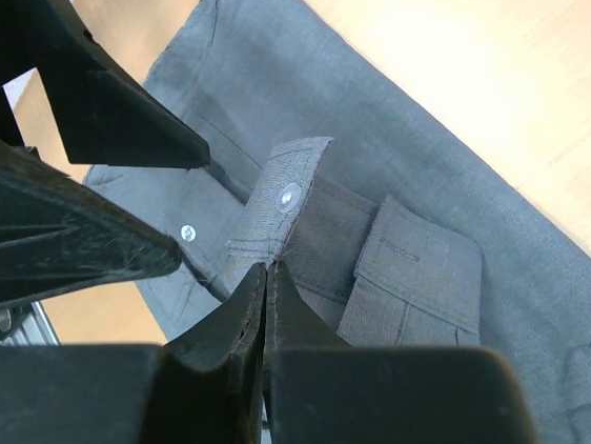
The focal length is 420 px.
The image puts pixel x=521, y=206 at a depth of 19.9 cm.
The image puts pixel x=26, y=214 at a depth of 13.4 cm.
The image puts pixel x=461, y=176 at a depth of 21.0 cm.
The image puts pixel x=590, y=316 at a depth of 18.2 cm.
